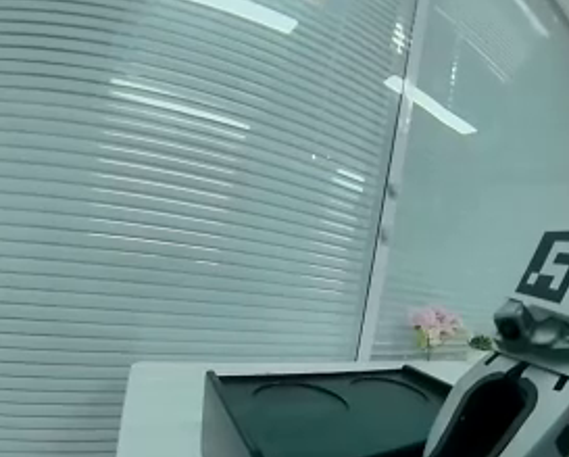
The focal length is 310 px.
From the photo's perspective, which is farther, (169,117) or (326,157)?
(326,157)

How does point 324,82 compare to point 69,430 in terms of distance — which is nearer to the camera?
point 69,430

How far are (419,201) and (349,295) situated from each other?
271mm

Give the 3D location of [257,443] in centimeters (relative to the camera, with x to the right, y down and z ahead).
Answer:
(-2.2, 12.8, 16.3)

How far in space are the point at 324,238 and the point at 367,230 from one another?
101mm

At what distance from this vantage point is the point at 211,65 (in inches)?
21.24

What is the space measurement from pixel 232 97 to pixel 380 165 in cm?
30.9

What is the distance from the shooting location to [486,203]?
0.758 metres

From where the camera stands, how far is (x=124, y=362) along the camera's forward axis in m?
0.456

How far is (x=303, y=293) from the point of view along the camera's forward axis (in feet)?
1.872

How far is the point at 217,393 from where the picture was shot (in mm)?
209

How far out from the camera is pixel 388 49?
668 millimetres

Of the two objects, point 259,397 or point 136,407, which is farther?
point 136,407

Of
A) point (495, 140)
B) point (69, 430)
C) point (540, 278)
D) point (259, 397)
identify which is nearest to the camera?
point (540, 278)

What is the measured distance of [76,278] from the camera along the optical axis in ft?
1.469

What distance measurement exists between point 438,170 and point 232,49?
494 mm

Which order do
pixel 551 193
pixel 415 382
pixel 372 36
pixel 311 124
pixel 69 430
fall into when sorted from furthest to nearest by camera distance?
1. pixel 551 193
2. pixel 372 36
3. pixel 311 124
4. pixel 69 430
5. pixel 415 382

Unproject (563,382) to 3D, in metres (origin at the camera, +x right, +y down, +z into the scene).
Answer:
(0.158, 0.078, 0.119)

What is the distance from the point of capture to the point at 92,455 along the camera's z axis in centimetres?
41.3

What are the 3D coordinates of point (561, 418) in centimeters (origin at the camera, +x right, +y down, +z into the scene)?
(14.1, 8.9, 10.0)

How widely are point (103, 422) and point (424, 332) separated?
640 millimetres

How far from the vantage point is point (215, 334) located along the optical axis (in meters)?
0.510

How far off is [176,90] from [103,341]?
40.3cm
